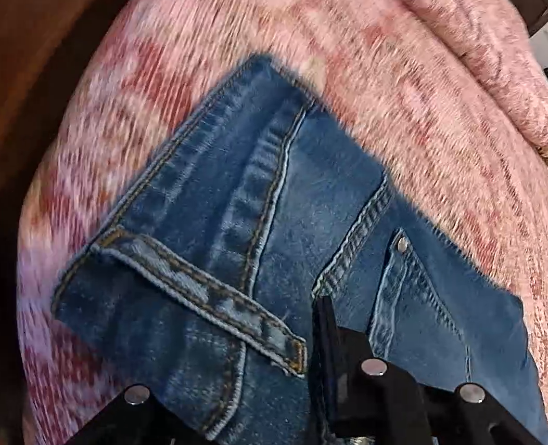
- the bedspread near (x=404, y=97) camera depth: 26.4 cm
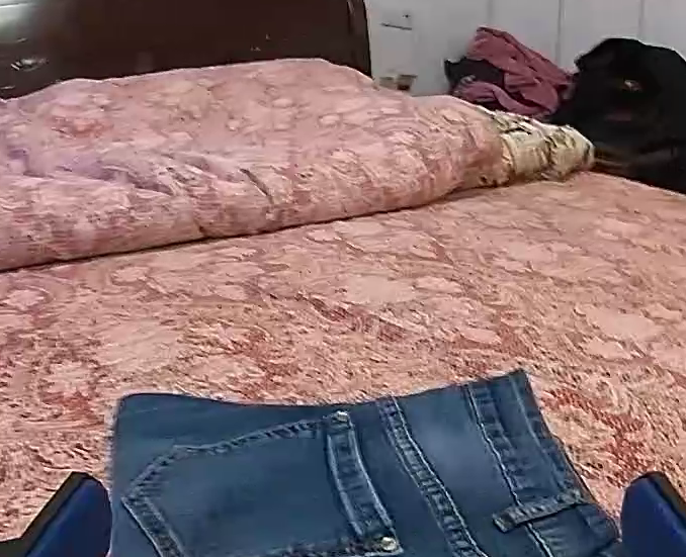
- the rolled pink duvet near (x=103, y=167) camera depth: 92.1 cm
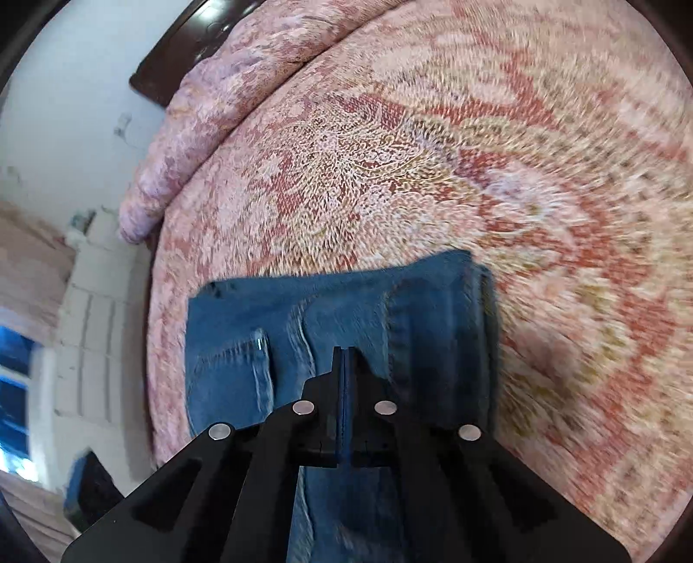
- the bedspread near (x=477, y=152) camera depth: 14.8 cm
